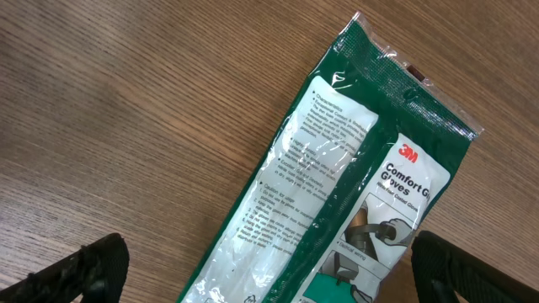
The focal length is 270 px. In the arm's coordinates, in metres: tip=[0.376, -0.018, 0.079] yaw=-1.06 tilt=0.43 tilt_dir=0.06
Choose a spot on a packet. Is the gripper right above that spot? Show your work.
Packet: pixel (349, 181)
Spot straight below the gripper: (244, 197)
Offset right in the picture ≈ 0.071 m
Offset up in the picture ≈ 0.008 m
Picture right, in the arm's axes = (cos(yaw), sin(yaw)) = (cos(-1.06), sin(-1.06)) = (0.489, -0.872)
Picture up, in the arm's axes = (-sin(yaw), cos(yaw)) = (0.872, 0.489)
Move = offset right × picture right + offset up × picture up = 0.071 × (0.489, -0.872) + 0.008 × (0.872, 0.489) = (0.042, -0.058) m
New position = tip + move = (0.376, -0.018) + (0.042, -0.058) = (0.418, -0.076) m
Length of the move = √(0.042² + (-0.058)²) = 0.072 m
Lined up (within 0.02 m)? 0.072 ≥ 0.02, so no
